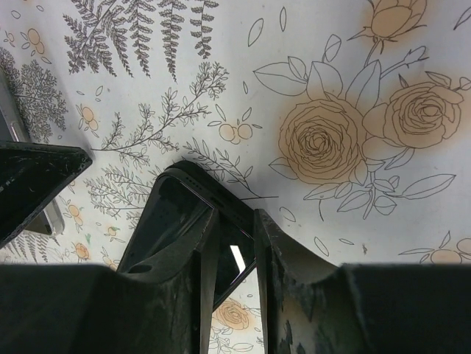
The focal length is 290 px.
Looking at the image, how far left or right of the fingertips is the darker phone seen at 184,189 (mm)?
29 left
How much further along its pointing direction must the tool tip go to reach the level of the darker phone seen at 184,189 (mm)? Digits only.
19
